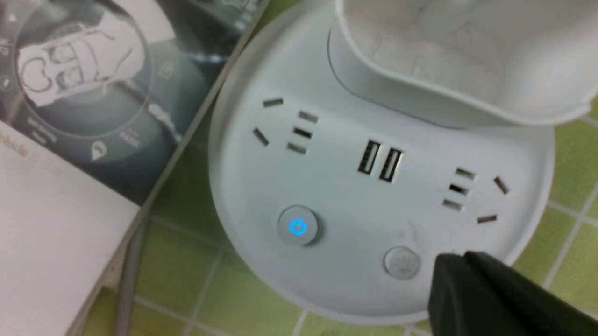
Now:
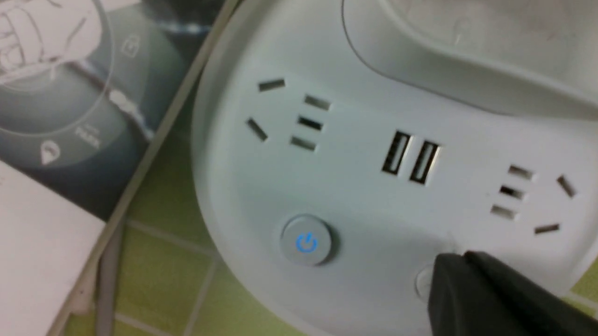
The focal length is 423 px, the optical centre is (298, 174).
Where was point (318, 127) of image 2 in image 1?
[309, 135]
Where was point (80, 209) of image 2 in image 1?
[120, 196]
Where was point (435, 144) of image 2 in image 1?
[399, 151]
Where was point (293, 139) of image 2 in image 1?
[289, 145]
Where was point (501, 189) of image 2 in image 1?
[450, 187]
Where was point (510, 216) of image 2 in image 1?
[458, 208]
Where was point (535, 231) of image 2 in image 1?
[478, 221]
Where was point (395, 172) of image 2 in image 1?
[368, 173]
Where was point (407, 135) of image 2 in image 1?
[378, 144]
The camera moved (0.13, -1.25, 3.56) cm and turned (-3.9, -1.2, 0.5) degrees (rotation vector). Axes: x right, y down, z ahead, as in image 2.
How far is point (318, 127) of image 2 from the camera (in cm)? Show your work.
In image 1: (309, 135)
Lens distortion: small
Without the rotation = (309, 135) rotated by (3.9, 1.2, -0.5) degrees = (318, 106)
Shift in y = 106 - 127 = -21 px
Pixels from centre = 106 - 174 = -68 px
Depth = (focal length * move down - pixels from centre * move ahead) / shift = (423 * (-1.25) - (-68) * 3.56) / (-21) = (-528.75 - (-242.08)) / (-21) = -286.67 / (-21) = 13.7 cm
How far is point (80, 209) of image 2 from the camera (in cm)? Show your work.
In image 1: (120, 196)
Lens distortion: small
Without the rotation = (120, 196) rotated by (3.9, 1.2, -0.5) degrees = (131, 169)
Shift in x = 131 - 80 = 51 px
Pixels from centre = 131 - 298 = -167 px
Depth = (focal length * move right - pixels from centre * move ahead) / shift = (423 * 0.13 - (-167) * 3.56) / 51 = (54.99 - (-594.52)) / 51 = 649.51 / 51 = 12.7 cm
